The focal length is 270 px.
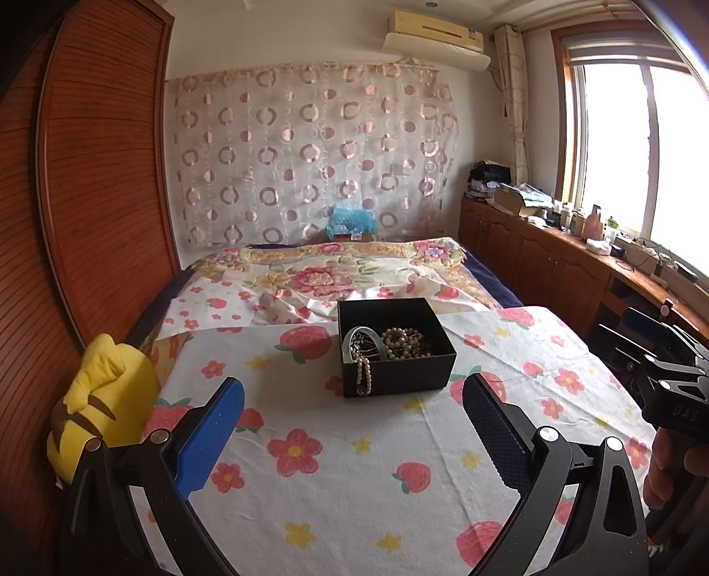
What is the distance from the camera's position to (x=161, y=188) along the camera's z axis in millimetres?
924

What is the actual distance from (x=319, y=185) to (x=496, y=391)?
197.4 cm

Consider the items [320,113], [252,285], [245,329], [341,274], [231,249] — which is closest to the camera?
[245,329]

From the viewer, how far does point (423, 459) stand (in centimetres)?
22.8

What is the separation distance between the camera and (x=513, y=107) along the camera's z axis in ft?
4.75

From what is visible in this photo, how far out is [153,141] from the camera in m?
0.78

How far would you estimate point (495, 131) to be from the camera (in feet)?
6.02

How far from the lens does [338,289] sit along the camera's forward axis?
1098 mm

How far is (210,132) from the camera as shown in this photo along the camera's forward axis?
1547 millimetres

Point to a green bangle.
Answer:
(361, 339)

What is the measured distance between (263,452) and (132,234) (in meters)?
1.00

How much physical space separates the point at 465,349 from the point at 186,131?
2287mm

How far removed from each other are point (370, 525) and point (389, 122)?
222.1 centimetres

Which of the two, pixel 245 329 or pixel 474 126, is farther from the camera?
pixel 474 126

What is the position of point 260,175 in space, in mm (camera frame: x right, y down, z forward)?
(-705, -947, 1803)

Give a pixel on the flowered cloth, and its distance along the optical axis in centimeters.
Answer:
(337, 479), 21.2 centimeters

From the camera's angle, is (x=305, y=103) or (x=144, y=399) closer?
(x=144, y=399)

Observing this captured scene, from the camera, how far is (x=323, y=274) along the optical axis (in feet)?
4.02

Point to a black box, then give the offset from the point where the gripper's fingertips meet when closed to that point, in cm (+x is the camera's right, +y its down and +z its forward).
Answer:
[395, 348], offset (5.2, 2.6, 21.5)

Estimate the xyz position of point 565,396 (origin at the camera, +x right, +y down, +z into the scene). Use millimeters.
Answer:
(288, 129, 273)
